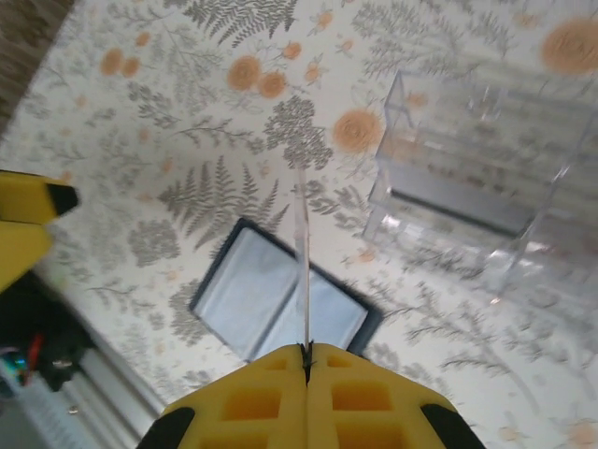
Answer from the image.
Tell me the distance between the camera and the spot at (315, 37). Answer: 14.1 in
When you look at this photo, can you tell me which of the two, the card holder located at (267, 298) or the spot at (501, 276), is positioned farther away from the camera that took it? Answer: The card holder located at (267, 298)
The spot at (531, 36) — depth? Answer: 11.0 in
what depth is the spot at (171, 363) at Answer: 13.8 in
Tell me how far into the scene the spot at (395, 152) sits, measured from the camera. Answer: 12.0 in
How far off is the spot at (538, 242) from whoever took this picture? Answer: 10.0 in
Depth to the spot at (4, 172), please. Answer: 10.8 in
